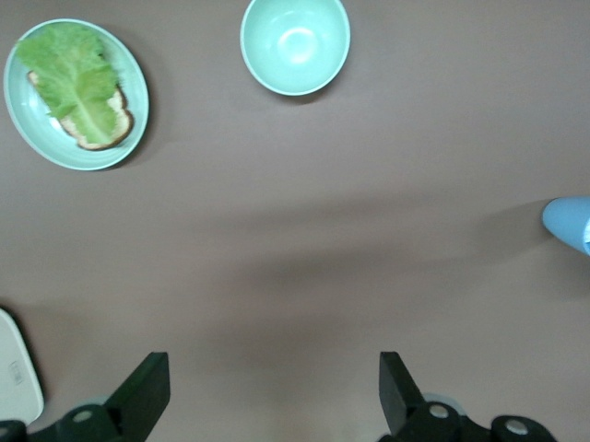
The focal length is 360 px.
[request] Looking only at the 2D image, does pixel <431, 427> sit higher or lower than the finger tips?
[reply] lower
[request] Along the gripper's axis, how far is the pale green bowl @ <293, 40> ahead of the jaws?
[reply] about 13.5in
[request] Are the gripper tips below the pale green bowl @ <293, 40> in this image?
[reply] yes
